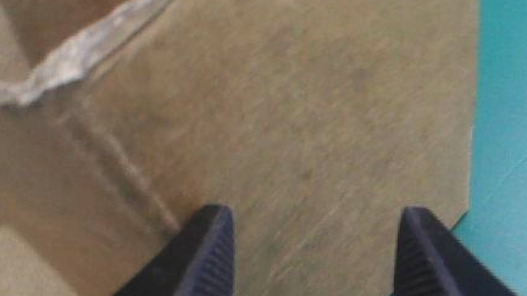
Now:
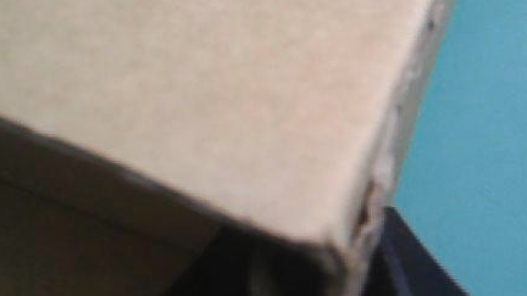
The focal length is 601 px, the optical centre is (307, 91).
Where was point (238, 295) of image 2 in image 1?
on the gripper
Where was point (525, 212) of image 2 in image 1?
out of view
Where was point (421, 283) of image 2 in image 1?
on the gripper
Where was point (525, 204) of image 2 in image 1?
out of view
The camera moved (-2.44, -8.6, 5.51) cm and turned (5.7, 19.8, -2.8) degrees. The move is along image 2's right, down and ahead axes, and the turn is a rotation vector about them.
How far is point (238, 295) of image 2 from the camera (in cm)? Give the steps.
In image 1: it moves with the camera, so can't triangulate
Estimated depth ≈ 8.6 cm
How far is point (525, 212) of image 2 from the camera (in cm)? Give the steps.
In image 1: out of view, so can't triangulate
Estimated depth ≈ 27.3 cm
